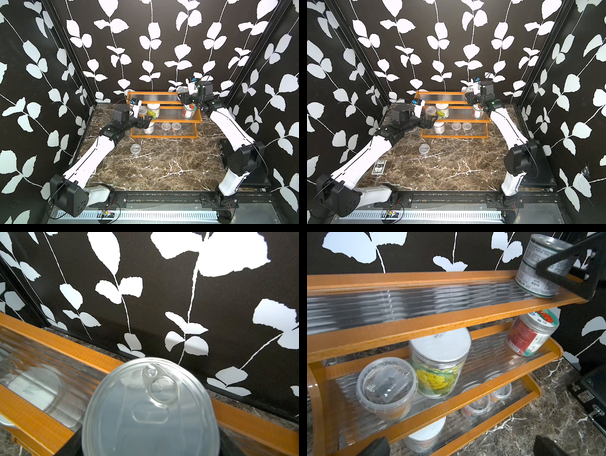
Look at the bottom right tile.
**how far forward must the claw go to be level with the round tub at (388, 386)
[1] 16.4 cm [2] 8.8 cm**
2

**What side-to-side motion aligns the claw with the yellow-green label jar at (439, 368)?
[1] left by 2.8 cm [2] right by 2.8 cm**
1

**Where's the strawberry-lid jar at (529, 335) relative to the claw, left or right?
[1] right [2] left**
1

**Which side of the fingers is the round tub at (388, 386) on, and how far over?
[1] left by 9.0 cm [2] right by 9.0 cm**
1

**Suppose you drive the end effector forward by 5 cm. Would you still come up short of the yellow-green label jar at (439, 368)?
[1] Yes [2] No**
1

**What forward distance along the gripper's axis separates the fingertips from the strawberry-lid jar at (529, 335)?
[1] 8.4 cm [2] 14.4 cm [3] 24.4 cm**
3

